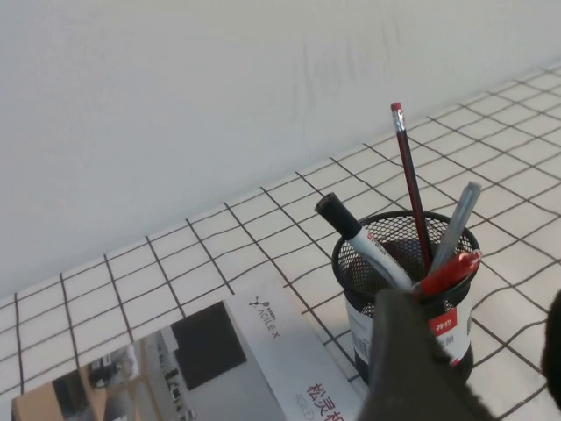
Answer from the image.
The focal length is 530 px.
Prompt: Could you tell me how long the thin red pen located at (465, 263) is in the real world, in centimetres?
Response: 4.5 cm

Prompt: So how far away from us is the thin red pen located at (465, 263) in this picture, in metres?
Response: 0.306 m

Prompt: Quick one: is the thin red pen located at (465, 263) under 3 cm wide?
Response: yes

